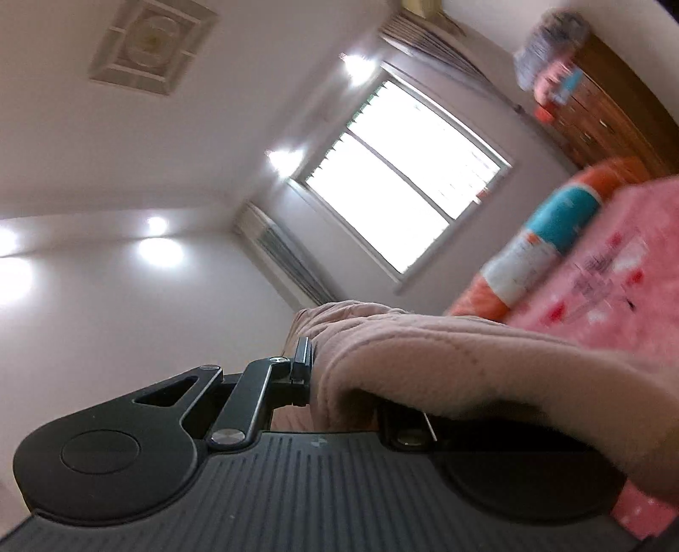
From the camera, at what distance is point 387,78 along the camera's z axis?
8.231ft

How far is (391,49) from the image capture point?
2288 mm

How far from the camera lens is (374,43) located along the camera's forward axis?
2.131 metres

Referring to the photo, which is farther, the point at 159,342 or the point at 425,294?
the point at 425,294

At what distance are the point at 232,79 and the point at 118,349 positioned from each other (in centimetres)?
174.2

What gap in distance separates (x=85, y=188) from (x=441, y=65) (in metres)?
2.779

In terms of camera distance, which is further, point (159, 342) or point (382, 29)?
point (382, 29)

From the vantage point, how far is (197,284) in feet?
7.168

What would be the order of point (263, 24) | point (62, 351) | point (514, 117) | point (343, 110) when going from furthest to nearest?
point (343, 110), point (514, 117), point (263, 24), point (62, 351)

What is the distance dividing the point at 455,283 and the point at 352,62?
6.760 ft

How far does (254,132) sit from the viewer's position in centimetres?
220.2

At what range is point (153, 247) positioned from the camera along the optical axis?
2.094m

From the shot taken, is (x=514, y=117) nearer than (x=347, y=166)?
Yes

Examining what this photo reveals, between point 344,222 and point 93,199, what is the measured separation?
2.114 metres

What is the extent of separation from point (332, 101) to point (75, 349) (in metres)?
2.654

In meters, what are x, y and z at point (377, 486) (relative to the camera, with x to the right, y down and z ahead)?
(0.009, 0.037, 0.045)

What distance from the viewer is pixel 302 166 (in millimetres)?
2965

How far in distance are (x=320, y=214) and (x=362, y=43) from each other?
163.0cm

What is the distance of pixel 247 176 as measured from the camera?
257.5 cm

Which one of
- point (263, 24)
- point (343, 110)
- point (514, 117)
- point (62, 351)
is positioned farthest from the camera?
point (343, 110)

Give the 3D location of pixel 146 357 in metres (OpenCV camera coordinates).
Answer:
(-1.008, 0.474, 1.507)

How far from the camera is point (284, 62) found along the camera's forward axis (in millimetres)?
1802

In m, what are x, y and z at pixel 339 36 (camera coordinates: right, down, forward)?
(0.097, -1.771, 1.872)
